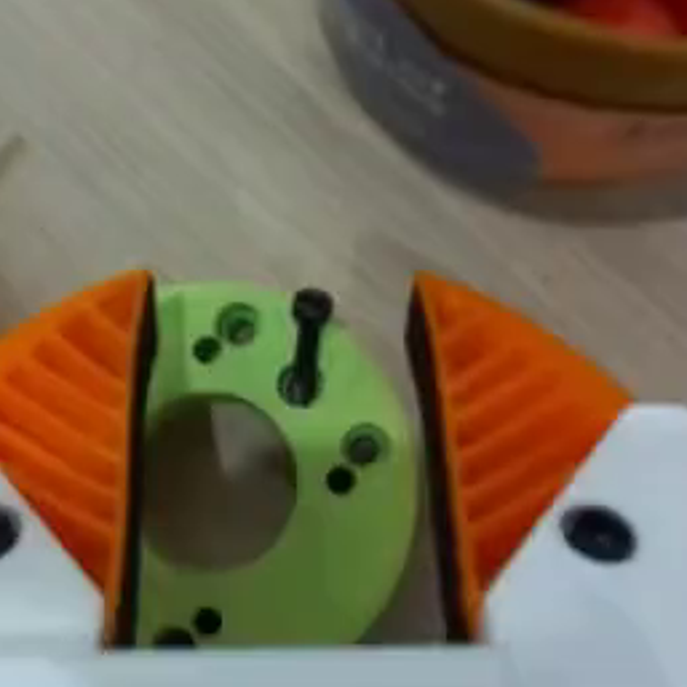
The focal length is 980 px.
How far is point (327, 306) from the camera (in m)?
0.202
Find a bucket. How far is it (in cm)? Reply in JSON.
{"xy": [525, 97], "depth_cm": 17.0}
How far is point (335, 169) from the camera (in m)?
0.244
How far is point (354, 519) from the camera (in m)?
0.204
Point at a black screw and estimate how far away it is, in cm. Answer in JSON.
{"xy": [311, 311], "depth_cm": 20.2}
